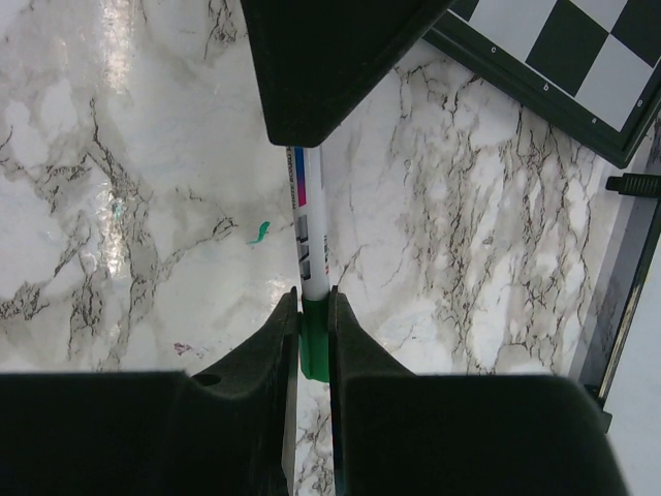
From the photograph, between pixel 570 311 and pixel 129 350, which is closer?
pixel 129 350

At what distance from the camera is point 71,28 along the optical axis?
0.558 feet

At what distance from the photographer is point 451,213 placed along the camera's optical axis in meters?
0.230

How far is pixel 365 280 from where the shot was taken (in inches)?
8.99

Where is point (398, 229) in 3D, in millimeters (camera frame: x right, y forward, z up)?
(36, 225, 11)

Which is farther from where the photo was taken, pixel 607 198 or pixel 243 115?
pixel 607 198

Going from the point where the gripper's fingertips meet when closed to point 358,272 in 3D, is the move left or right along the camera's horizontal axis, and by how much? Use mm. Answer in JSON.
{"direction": "right", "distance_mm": 20}

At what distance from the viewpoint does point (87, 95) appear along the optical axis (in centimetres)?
17.7

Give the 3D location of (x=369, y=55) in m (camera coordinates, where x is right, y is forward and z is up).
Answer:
(0.007, 0.075, 0.036)

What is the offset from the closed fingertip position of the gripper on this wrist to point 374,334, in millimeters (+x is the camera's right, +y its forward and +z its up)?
(30, 89, -30)

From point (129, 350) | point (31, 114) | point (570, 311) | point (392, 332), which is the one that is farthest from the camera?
point (570, 311)

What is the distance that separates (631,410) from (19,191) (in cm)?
35.7

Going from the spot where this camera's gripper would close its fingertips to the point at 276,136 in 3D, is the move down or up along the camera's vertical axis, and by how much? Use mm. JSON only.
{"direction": "up", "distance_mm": 46}

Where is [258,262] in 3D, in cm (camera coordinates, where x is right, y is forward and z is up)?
(-3.9, 21.2, -0.7)

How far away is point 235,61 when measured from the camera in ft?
0.614

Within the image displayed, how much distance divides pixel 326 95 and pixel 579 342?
0.900ft

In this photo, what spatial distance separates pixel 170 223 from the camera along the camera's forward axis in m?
0.198

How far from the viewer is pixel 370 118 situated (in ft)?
0.680

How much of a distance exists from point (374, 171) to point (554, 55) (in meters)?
0.105

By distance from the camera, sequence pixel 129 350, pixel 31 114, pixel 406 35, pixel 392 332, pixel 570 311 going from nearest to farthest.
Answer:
pixel 406 35 → pixel 31 114 → pixel 129 350 → pixel 392 332 → pixel 570 311

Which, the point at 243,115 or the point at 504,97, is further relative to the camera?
the point at 504,97

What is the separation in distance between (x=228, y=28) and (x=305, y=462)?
0.797 ft

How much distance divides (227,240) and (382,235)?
0.083 m

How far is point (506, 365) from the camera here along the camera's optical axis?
26.6 centimetres

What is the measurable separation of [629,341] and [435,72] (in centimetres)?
20.0

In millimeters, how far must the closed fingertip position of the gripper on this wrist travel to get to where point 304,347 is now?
17

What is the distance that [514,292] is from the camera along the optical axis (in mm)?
253
